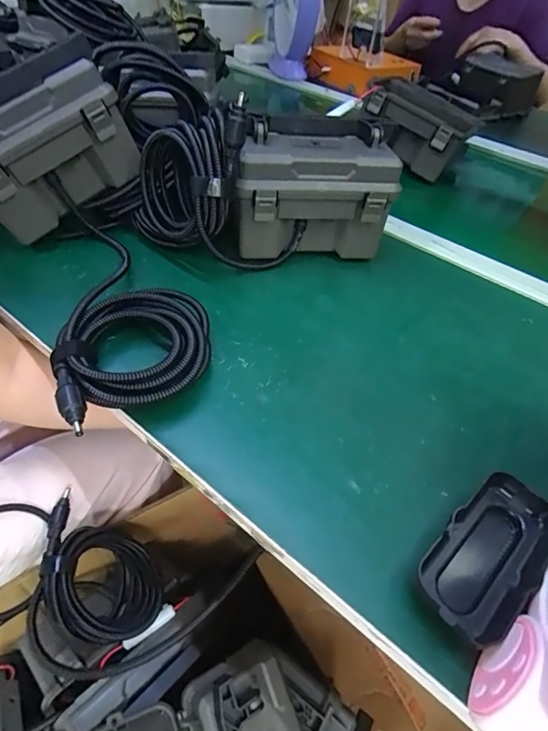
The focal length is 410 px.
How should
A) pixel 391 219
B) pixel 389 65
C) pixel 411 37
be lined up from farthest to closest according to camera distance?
1. pixel 411 37
2. pixel 389 65
3. pixel 391 219

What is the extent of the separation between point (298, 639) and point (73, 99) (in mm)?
668

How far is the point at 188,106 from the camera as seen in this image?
1.465 feet

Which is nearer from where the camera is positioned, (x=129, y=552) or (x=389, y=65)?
(x=129, y=552)

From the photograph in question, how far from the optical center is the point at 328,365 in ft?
1.210

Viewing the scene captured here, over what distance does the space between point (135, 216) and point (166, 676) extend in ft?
1.630

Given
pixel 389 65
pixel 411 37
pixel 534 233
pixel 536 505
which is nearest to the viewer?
pixel 536 505

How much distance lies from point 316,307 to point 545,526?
263 mm

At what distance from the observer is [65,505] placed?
0.433m

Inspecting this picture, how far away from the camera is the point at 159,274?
45.6 centimetres

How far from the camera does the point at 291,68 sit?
986 mm

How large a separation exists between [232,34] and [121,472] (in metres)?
1.230

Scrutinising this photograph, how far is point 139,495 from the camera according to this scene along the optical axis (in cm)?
52.1

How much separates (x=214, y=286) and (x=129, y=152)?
179 millimetres

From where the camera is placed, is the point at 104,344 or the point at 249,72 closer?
the point at 104,344

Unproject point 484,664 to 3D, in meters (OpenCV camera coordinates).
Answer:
(0.111, 0.158, 0.214)

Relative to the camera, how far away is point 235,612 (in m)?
0.550

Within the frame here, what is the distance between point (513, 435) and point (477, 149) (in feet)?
2.316

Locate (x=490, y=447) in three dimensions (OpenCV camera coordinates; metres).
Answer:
(0.173, 0.066, 0.325)

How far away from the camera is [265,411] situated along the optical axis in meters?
0.332

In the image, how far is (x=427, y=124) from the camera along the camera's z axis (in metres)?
0.609

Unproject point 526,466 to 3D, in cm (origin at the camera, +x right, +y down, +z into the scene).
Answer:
(19.5, 7.8, 31.3)
